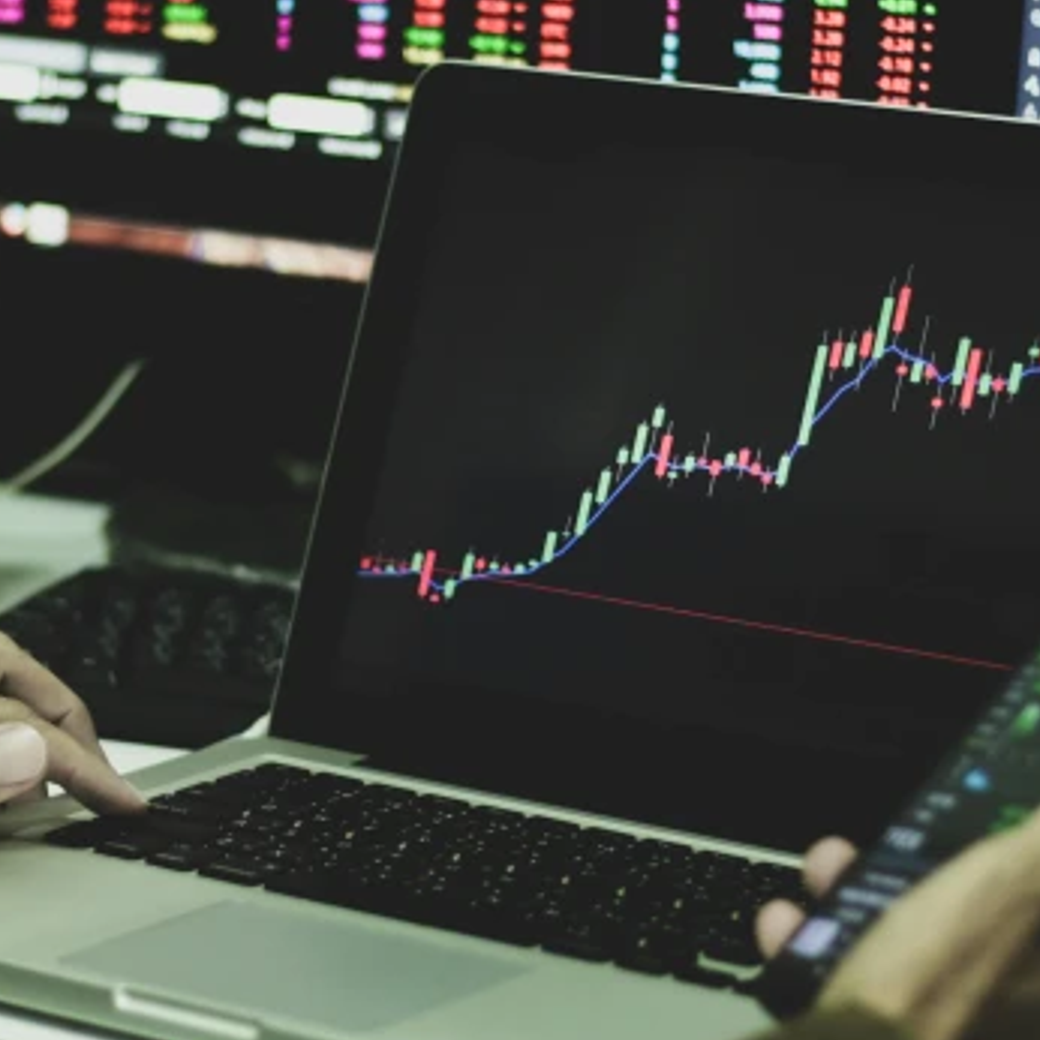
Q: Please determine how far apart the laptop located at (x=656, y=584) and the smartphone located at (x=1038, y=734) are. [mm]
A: 211
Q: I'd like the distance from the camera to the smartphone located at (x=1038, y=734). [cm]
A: 103.3
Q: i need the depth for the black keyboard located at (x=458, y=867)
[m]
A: 1.132
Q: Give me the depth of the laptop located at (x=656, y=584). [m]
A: 1.221
